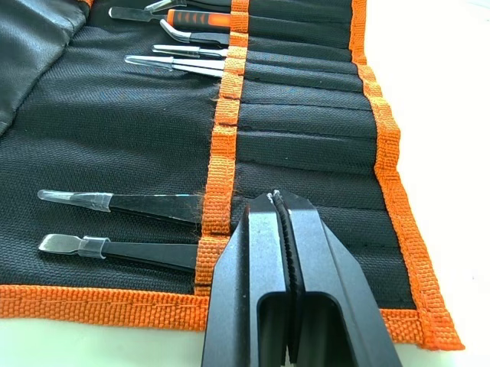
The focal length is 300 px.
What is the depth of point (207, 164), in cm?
11.5
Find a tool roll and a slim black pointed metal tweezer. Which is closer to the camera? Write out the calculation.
Tool roll: pixel (295, 118), depth ≈ 12.6 cm
Slim black pointed metal tweezer: pixel (181, 208), depth ≈ 10.4 cm
Comparison: 10.4 < 12.6
Closer to the camera: slim black pointed metal tweezer
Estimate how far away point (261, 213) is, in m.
0.079
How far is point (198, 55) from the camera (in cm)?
15.2
